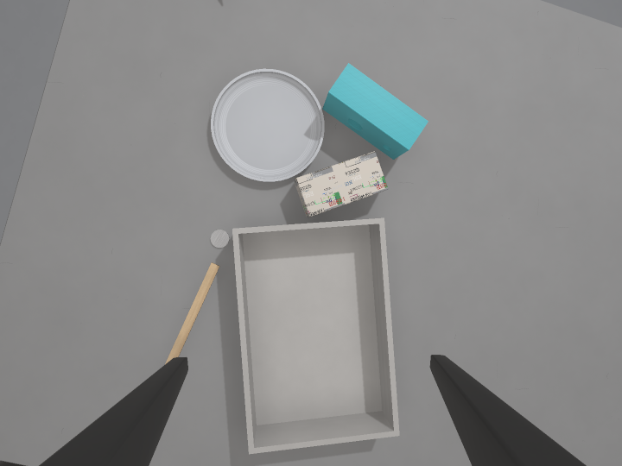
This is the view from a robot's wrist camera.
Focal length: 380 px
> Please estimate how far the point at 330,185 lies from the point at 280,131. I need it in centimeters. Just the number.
10
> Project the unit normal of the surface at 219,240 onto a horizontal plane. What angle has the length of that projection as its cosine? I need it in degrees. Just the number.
90
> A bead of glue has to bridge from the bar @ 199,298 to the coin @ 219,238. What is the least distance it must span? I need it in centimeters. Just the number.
2
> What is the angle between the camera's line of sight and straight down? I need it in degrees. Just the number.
5
